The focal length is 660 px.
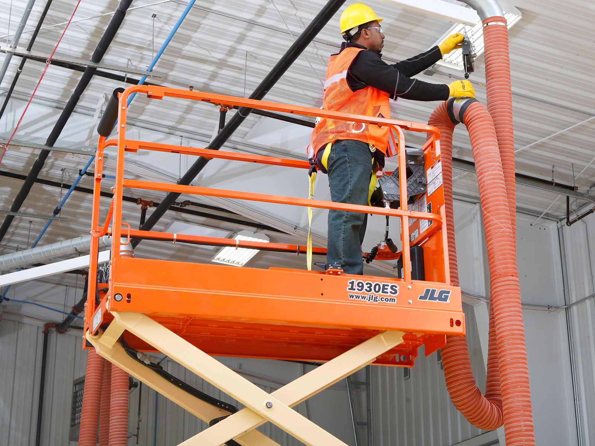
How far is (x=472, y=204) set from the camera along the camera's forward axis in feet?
47.6

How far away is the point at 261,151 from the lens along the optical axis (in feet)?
44.1

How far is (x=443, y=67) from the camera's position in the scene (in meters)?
10.6

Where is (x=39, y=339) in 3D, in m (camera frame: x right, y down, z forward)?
(-7.61, 3.46, 19.66)

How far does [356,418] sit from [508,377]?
1665cm

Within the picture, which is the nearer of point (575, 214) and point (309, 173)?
point (309, 173)

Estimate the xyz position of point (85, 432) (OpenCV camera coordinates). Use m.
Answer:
(-3.91, 3.87, 12.27)

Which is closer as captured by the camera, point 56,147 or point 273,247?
point 273,247

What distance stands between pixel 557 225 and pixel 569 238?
490mm

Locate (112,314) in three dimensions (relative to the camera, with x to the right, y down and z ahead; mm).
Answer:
(-1357, 668, 4872)

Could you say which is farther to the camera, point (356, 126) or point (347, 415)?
point (347, 415)

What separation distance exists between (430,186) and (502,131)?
113cm

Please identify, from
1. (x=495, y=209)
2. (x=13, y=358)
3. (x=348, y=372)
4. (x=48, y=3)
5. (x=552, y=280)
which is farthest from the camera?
(x=13, y=358)

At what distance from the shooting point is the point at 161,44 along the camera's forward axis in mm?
11407

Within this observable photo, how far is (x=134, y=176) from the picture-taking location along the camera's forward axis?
1415 cm

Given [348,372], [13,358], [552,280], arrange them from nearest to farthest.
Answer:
[348,372] → [552,280] → [13,358]

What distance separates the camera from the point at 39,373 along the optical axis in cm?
1923

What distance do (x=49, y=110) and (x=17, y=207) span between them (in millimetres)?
3116

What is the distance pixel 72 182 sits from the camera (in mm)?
15127

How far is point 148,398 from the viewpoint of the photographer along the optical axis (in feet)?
66.0

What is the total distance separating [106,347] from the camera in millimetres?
5615

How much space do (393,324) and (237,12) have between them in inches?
275

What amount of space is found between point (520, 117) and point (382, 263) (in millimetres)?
3937
